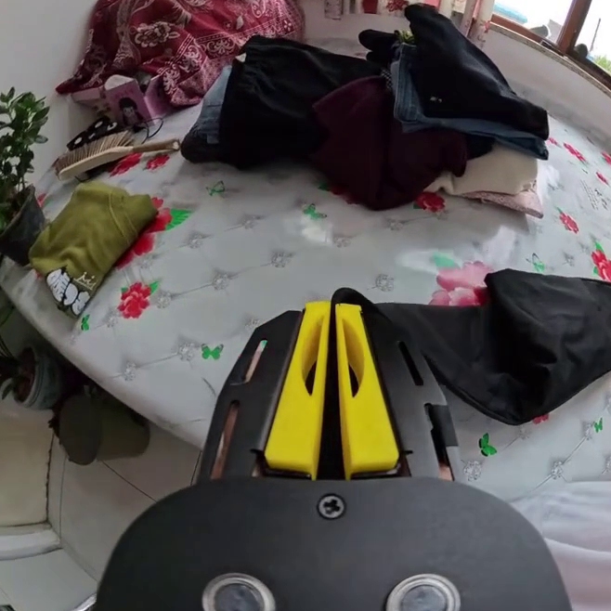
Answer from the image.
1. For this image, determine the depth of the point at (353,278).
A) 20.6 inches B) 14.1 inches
A) 20.6 inches
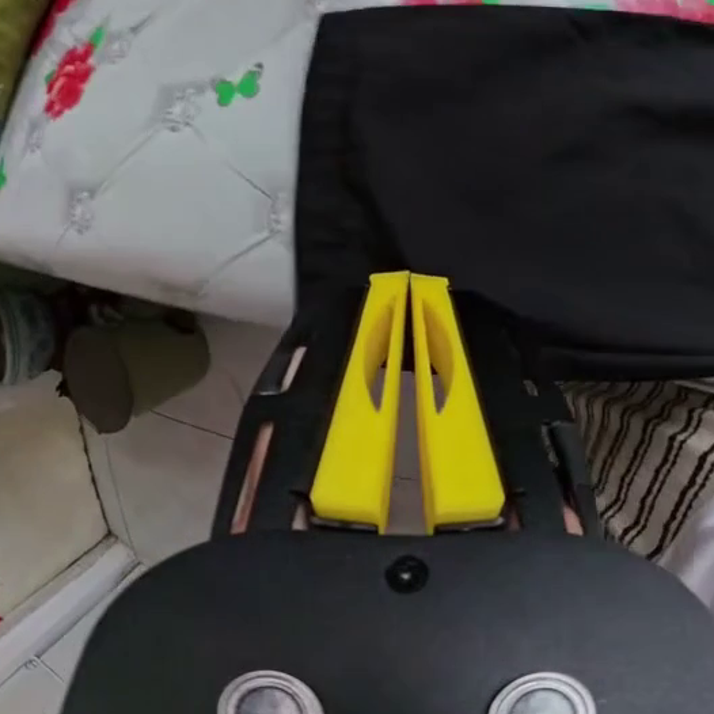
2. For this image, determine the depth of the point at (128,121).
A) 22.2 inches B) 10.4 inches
B) 10.4 inches
